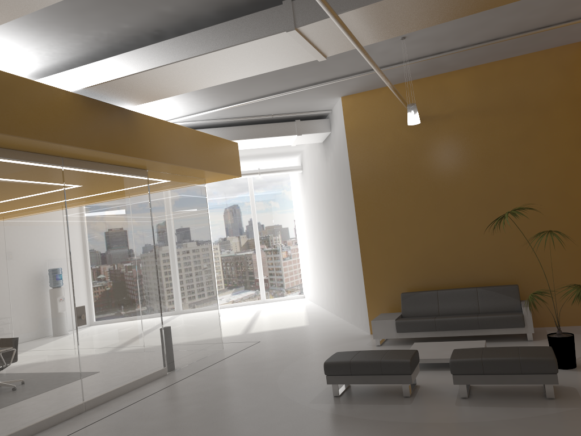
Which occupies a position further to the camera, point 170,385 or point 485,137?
point 485,137

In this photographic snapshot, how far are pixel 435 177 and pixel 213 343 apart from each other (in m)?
5.02

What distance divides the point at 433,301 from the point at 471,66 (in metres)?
4.08

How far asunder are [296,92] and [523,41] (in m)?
3.74

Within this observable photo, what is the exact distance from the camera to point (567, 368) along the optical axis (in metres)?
5.81

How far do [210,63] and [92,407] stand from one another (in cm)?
461

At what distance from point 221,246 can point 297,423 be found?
1231 cm

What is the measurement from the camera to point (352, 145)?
949cm

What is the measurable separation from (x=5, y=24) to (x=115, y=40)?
1.17 m

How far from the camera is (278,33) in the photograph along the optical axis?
530cm

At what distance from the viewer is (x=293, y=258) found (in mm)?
17367

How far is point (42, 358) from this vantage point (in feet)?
19.5

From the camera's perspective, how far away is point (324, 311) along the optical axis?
1316 cm

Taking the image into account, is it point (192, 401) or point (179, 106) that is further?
point (179, 106)

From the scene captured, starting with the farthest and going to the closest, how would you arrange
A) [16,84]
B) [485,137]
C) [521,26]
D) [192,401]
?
[485,137]
[521,26]
[192,401]
[16,84]

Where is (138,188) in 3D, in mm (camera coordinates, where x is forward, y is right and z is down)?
(7913, -2396, -460)

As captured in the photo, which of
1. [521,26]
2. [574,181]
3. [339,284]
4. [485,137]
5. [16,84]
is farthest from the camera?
[339,284]

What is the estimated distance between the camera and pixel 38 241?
6092 millimetres

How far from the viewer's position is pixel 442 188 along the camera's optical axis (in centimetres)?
885

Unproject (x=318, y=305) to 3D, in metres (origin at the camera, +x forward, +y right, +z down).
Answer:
(14.67, 0.82, 2.56)

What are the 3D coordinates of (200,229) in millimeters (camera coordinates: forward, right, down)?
(9380, -1677, 206)

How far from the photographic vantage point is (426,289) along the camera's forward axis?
8.93m

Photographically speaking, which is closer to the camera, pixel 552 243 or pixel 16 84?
pixel 16 84
